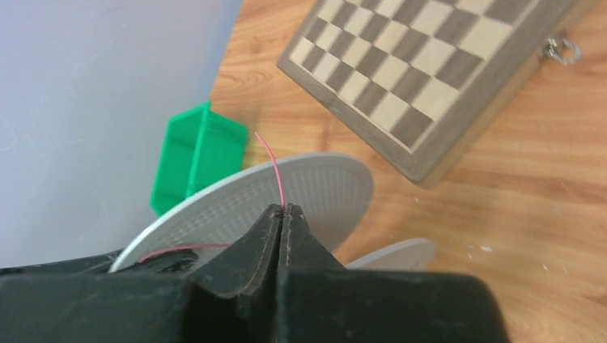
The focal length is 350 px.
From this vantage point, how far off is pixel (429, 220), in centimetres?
30.2
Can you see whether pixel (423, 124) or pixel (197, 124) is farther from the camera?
pixel (197, 124)
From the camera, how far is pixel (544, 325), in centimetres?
23.0
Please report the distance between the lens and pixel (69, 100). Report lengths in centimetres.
53.0
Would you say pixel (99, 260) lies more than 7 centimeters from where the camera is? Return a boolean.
True
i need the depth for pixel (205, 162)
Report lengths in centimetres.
45.8
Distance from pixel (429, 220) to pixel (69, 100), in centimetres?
54.9
